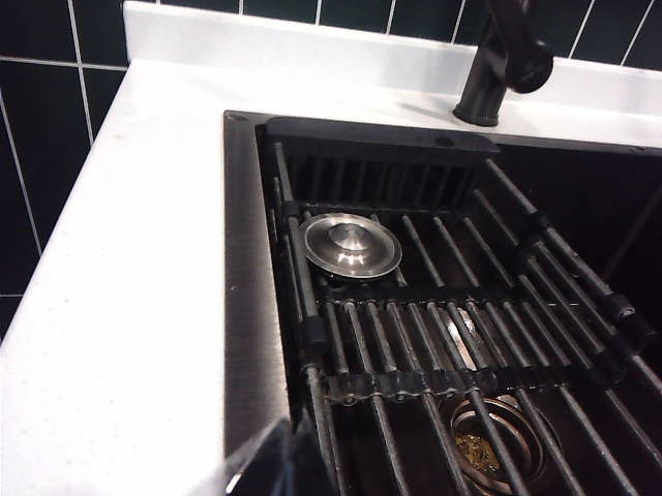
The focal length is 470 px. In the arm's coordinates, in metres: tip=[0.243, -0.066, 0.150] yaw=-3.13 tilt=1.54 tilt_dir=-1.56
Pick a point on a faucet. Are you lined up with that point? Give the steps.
Faucet: pixel (513, 61)
Spot straight below the gripper: below the picture
Gap right in the picture ≈ 0.149 m
Gap up in the picture ≈ 0.363 m
Picture right, in the arm's axes = (cos(yaw), sin(yaw)) = (cos(-3.13), sin(-3.13)) = (-1.000, -0.012)
Picture up, in the arm's axes = (-sin(yaw), cos(yaw)) = (0.012, -1.000)
Move = gap right · picture right + gap up · picture up = 0.149 · (-1.000, -0.012) + 0.363 · (0.012, -1.000) = (-0.145, -0.365) m
New position = tip + move = (0.243, -0.066) + (-0.145, -0.365) = (0.098, -0.431) m
Length of the move = √((-0.145)² + (-0.365)²) = 0.393 m
Lined up (within 0.02 m)? 0.393 ≥ 0.02, so no
